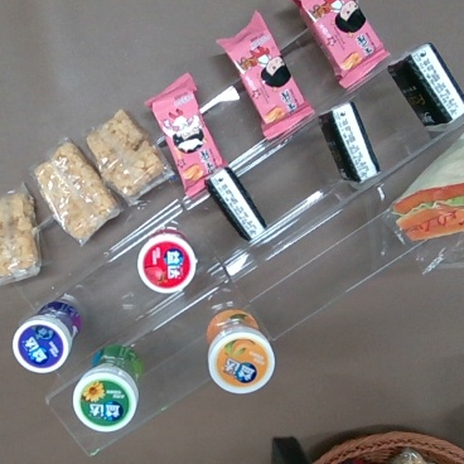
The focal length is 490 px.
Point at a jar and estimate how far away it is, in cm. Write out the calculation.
Location: (241, 353)
Edges: (209, 352), (273, 349)
Size in the image = sqrt((273 - 209)**2 + (352 - 349)**2) = 64 px
Real size ~ 5.3 cm
Depth = focal length * real size / size in the image = 490 * 5.3 / 64 = 40.6 cm
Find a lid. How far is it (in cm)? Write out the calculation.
Location: (106, 395)
Edges: (83, 422), (129, 375)
Size in the image = sqrt((129 - 83)**2 + (422 - 375)**2) = 66 px
Real size ~ 5.8 cm
Depth = focal length * real size / size in the image = 490 * 5.8 / 66 = 43.1 cm
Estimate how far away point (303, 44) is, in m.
0.569
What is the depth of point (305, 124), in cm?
54.1
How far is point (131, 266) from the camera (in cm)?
62.7
